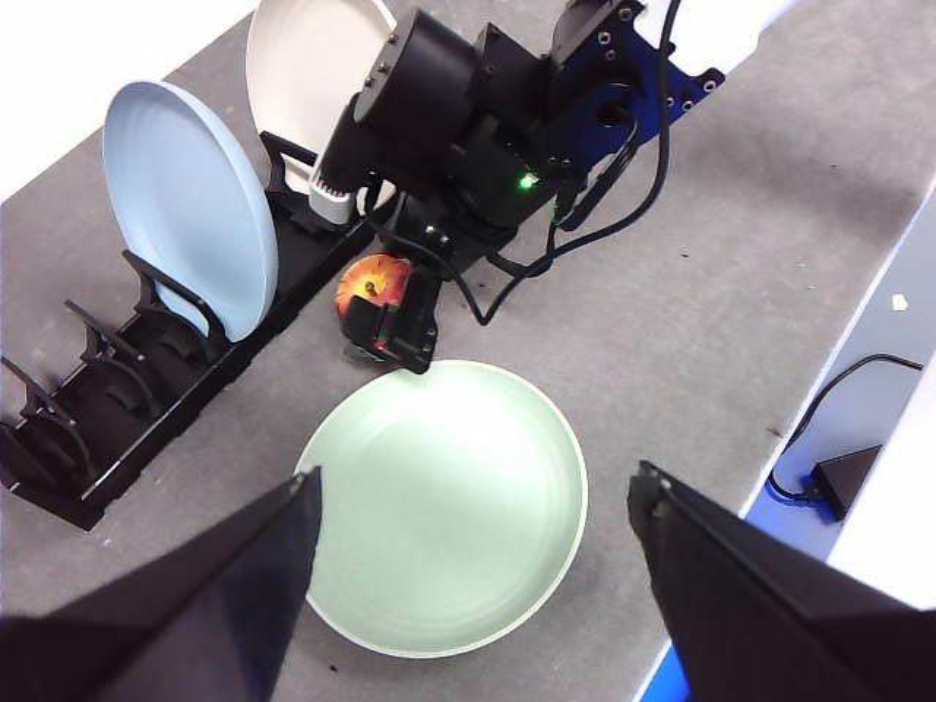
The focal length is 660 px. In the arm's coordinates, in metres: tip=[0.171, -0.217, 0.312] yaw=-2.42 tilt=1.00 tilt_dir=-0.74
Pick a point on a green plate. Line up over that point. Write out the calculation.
Green plate: pixel (446, 505)
Going straight down, the gripper lands: below the picture
Offset right in the picture ≈ -0.074 m
Offset up in the picture ≈ 0.125 m
Picture right, in the arm's axes = (cos(yaw), sin(yaw)) = (cos(-2.42), sin(-2.42)) = (-0.751, -0.661)
Picture up, in the arm's axes = (-sin(yaw), cos(yaw)) = (0.661, -0.751)
Move = offset right · picture right + offset up · picture up = -0.074 · (-0.751, -0.661) + 0.125 · (0.661, -0.751) = (0.138, -0.045) m
Target = tip + move = (0.171, -0.217) + (0.138, -0.045) = (0.309, -0.262) m
Length of the move = √(0.138² + (-0.045)²) = 0.145 m
Lined up to begin with (within 0.02 m)? 0.145 ≥ 0.02, so no
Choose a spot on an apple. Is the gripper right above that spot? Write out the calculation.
Apple: pixel (369, 282)
Going straight down, the gripper lands: below the picture
Offset right in the picture ≈ -0.122 m
Offset up in the picture ≈ 0.275 m
Picture right, in the arm's axes = (cos(yaw), sin(yaw)) = (cos(-2.42), sin(-2.42)) = (-0.751, -0.661)
Picture up, in the arm's axes = (-sin(yaw), cos(yaw)) = (0.661, -0.751)
Move = offset right · picture right + offset up · picture up = -0.122 · (-0.751, -0.661) + 0.275 · (0.661, -0.751) = (0.273, -0.126) m
Target = tip + move = (0.171, -0.217) + (0.273, -0.126) = (0.444, -0.343) m
Length of the move = √(0.273² + (-0.126)²) = 0.301 m
Lined up (within 0.02 m)? 0.301 ≥ 0.02, so no
